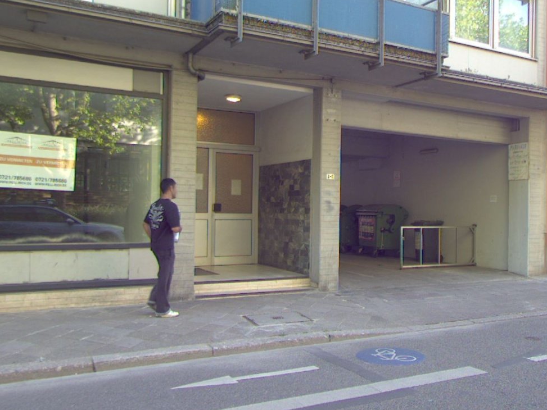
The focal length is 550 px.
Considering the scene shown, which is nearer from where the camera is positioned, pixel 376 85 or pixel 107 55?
pixel 107 55

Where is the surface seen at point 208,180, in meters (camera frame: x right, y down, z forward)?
(-1.26, -0.48, 11.18)

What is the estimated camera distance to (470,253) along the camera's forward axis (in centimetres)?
1321

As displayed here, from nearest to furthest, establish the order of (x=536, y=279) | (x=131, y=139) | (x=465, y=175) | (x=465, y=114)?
(x=131, y=139)
(x=536, y=279)
(x=465, y=114)
(x=465, y=175)

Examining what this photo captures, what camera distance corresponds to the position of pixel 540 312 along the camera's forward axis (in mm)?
8233

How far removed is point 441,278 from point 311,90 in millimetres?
4349

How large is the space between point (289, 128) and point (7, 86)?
15.0ft

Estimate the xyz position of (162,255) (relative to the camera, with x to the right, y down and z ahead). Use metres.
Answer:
(-1.43, 0.63, 7.33)

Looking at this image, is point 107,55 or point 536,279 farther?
point 536,279

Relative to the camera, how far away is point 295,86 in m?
9.49

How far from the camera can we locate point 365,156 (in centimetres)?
1681

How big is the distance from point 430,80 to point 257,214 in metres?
4.27

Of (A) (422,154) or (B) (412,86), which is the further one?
(A) (422,154)

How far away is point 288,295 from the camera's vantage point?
8.70m

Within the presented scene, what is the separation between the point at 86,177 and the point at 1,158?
8.57 meters

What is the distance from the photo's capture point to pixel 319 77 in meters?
9.41

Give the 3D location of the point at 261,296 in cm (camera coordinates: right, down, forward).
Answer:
(-18, 135, 857)

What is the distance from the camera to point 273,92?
10.1m

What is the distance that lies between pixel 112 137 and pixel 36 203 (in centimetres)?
1011

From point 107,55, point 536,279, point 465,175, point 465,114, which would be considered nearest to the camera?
point 107,55

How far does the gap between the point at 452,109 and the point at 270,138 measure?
3923mm

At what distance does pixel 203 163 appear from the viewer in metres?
11.1

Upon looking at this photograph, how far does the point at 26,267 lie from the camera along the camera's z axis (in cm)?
761
